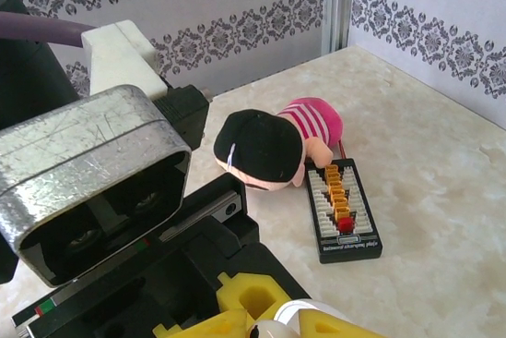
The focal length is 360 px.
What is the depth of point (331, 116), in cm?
48.0
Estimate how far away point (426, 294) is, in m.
0.36
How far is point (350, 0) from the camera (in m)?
0.68
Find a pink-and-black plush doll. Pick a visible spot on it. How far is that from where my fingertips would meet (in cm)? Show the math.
Where the fingertips would meet: pixel (270, 329), depth: about 9.3 cm
Pink-and-black plush doll: pixel (263, 147), depth: about 40.5 cm
Ahead = object depth - fingertip depth = 40.5 - 9.3 = 31.2 cm
Right of the fingertips: about -0.7 cm
Down from the fingertips: about -8.5 cm
Straight-line distance = sqrt(ahead^2 + right^2 + down^2) = sqrt(31.2^2 + (-0.7)^2 + (-8.5)^2) = 32.3 cm
